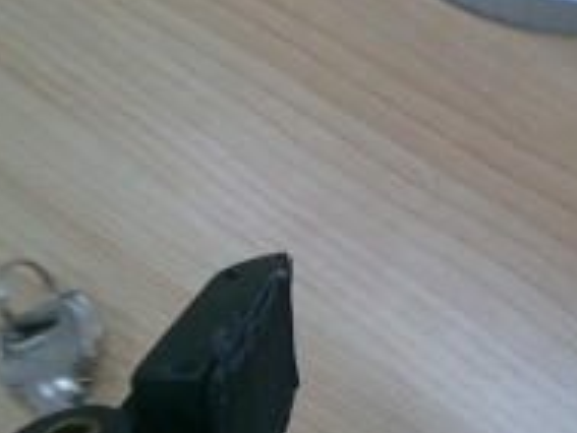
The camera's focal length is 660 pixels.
Prompt: I'm checking: the key at 44,339 further than 3 inches from the camera?
Response: yes

Prompt: How far apart, point to point, are the key at 44,339 and point 218,248? Tell me briefly.
Response: I get 2.0 inches.

Prompt: How far from the camera would you say point 575,202 is? Tell me briefly.
Response: Estimated at 7.4 inches.

